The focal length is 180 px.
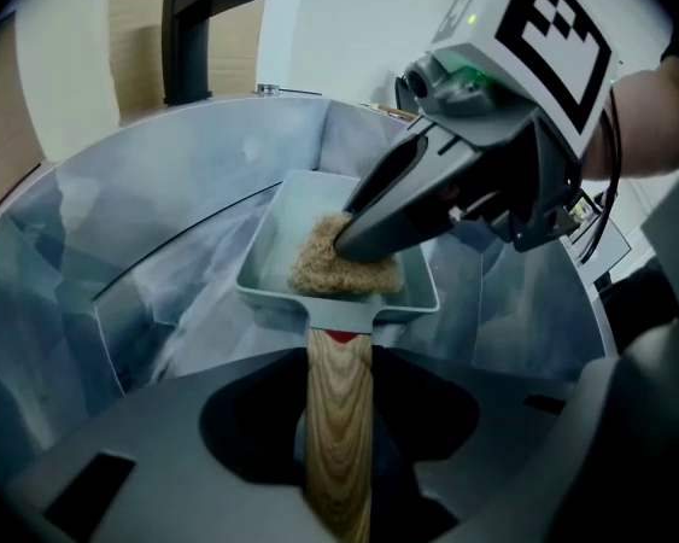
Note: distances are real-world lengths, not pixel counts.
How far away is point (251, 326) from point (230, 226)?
13.4cm

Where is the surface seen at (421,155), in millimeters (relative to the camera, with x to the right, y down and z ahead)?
(44, -62, 82)

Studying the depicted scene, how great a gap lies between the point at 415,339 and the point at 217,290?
18.8 centimetres

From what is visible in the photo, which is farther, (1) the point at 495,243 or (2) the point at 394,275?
(1) the point at 495,243

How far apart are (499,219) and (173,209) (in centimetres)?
29.1

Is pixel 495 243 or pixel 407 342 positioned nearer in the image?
pixel 407 342

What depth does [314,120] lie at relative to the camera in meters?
0.233

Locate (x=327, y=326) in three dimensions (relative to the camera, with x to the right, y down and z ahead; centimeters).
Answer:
(-0.7, 3.5, 11.2)

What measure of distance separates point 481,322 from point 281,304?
8.11 inches

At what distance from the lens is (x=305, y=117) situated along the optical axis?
0.218 metres

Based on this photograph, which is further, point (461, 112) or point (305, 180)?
point (305, 180)

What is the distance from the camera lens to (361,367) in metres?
0.099

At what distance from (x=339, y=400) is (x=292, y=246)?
153mm

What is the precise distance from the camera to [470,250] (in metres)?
0.254

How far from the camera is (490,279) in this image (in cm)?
19.6

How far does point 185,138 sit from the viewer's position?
0.374 ft

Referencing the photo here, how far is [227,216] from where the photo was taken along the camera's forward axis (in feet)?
0.686

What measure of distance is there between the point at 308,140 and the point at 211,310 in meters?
0.284

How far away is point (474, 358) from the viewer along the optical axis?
0.484 ft

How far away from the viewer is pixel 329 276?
129mm

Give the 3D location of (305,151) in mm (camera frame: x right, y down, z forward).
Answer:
(-57, -204, 270)

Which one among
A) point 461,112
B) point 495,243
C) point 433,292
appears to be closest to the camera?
point 461,112

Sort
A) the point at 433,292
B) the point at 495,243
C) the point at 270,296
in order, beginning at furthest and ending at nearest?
1. the point at 495,243
2. the point at 433,292
3. the point at 270,296
